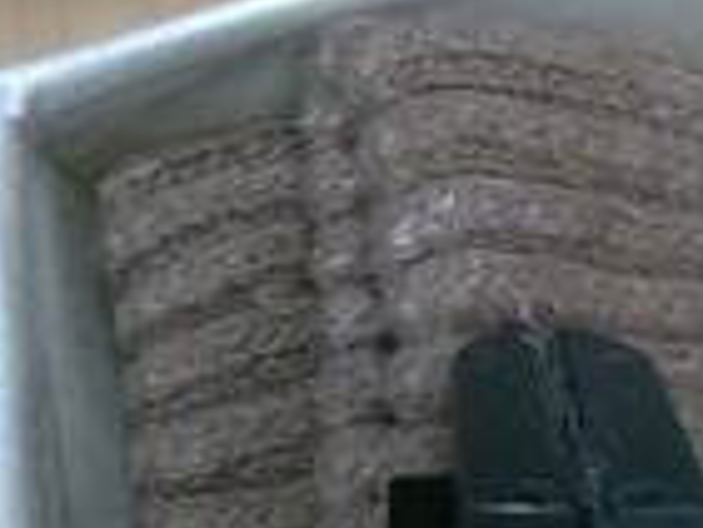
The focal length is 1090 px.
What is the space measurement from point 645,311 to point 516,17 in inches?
1.51

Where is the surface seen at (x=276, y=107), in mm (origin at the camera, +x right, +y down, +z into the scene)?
(-7, -16, 113)

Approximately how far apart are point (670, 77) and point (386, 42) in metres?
0.05

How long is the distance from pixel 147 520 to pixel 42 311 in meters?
0.02

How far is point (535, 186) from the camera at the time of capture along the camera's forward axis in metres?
0.12

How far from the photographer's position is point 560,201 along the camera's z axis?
0.390 feet

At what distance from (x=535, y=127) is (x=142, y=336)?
47 mm

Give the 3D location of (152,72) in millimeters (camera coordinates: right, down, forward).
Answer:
(-20, -20, 116)

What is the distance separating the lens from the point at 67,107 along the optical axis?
11.7 centimetres

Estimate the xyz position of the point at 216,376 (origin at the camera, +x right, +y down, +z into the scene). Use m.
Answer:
(-0.014, 0.012, 0.116)

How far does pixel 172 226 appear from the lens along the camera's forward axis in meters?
0.12

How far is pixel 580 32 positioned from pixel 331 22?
0.03 metres

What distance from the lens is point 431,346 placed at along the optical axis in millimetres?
106

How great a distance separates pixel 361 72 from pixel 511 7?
1.8 centimetres

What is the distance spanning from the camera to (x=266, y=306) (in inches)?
4.62

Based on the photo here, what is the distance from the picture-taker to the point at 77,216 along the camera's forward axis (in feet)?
0.41

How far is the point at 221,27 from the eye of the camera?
11.5 centimetres

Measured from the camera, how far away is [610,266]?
124mm
